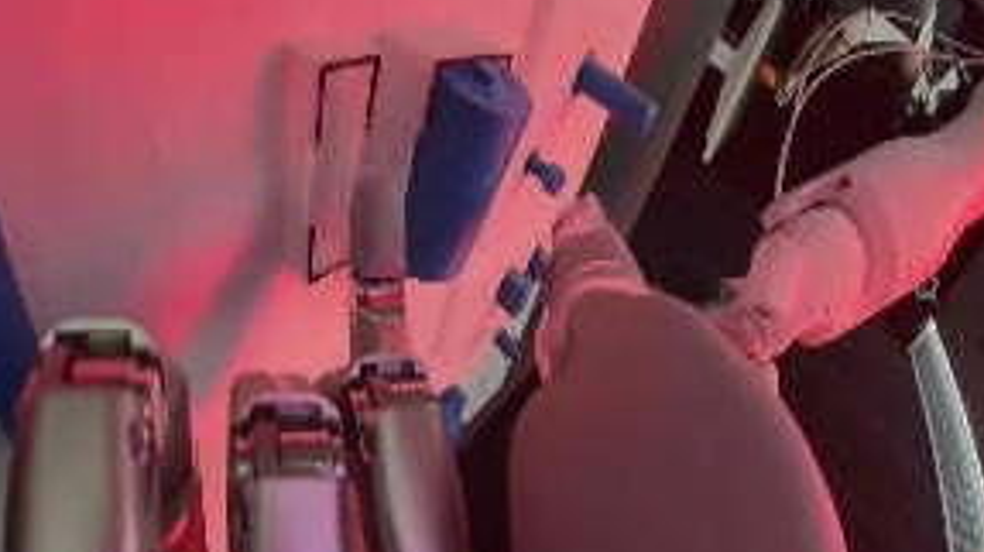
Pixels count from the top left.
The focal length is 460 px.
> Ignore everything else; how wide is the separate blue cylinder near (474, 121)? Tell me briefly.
The width across the separate blue cylinder near (474, 121) works out to 1.0 in.
